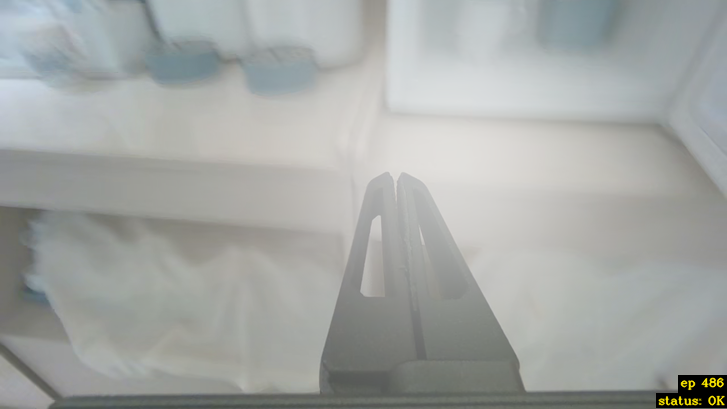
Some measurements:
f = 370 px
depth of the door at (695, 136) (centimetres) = 39.0
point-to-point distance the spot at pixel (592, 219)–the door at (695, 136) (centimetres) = 13.5
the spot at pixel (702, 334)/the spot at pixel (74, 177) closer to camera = spot at pixel (74, 177)
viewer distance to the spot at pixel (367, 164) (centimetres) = 39.9
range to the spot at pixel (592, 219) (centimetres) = 40.2
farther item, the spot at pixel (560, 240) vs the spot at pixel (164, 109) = spot at pixel (164, 109)
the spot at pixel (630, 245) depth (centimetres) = 41.9
